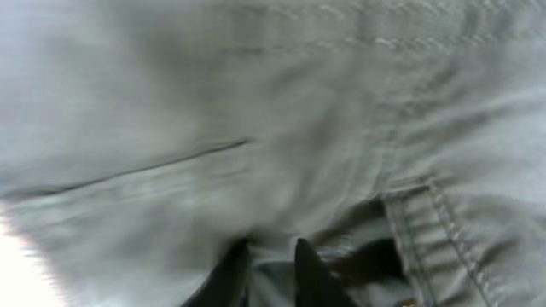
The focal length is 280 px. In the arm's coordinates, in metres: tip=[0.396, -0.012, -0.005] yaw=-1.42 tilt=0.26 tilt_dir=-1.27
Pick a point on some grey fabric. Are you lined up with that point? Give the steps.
Grey fabric: pixel (215, 120)
Spot straight below the gripper: (263, 229)
Offset right in the image: about -0.015 m
Offset up in the image: about 0.044 m
Image right, in the arm's axes = (cos(yaw), sin(yaw)) = (cos(-1.42), sin(-1.42)) = (0.150, -0.989)
Image up, in the arm's axes = (-sin(yaw), cos(yaw)) = (0.989, 0.150)
Move = offset right * image right + offset up * image up = -0.015 * (0.150, -0.989) + 0.044 * (0.989, 0.150) = (0.041, 0.021) m
Target = tip + move = (0.396, -0.012) + (0.041, 0.021) = (0.437, 0.009) m
Length of the move = sqrt(0.041^2 + 0.021^2) = 0.046 m
Lined up (within 0.02 m)? 0.046 >= 0.02, so no
